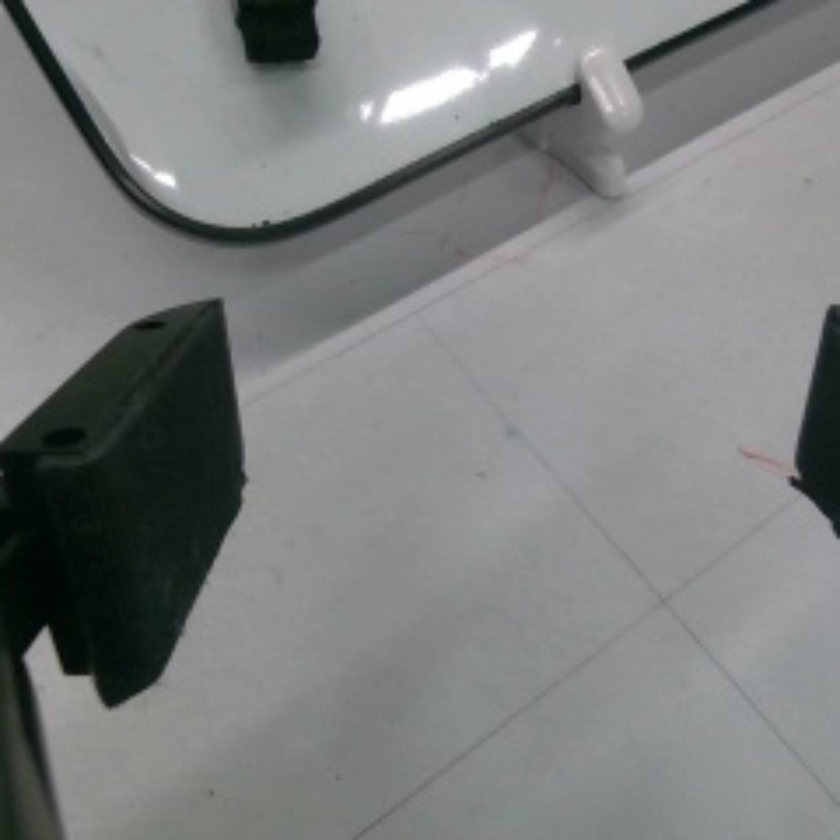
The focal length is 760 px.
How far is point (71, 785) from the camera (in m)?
0.136
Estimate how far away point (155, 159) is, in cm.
15.7
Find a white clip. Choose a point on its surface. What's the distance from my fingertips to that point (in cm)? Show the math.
Where the fingertips would meet: at (509, 387), depth ≈ 10.8 cm
White clip: at (575, 131), depth ≈ 20.4 cm
Ahead = object depth - fingertip depth = 20.4 - 10.8 = 9.6 cm
Right of the fingertips ≈ 2.2 cm
Down from the fingertips ≈ -7.3 cm
Straight-line distance = √(ahead² + right² + down²) = √(9.6² + 2.2² + (-7.3)²) = 12.3 cm
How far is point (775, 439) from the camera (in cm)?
17.4
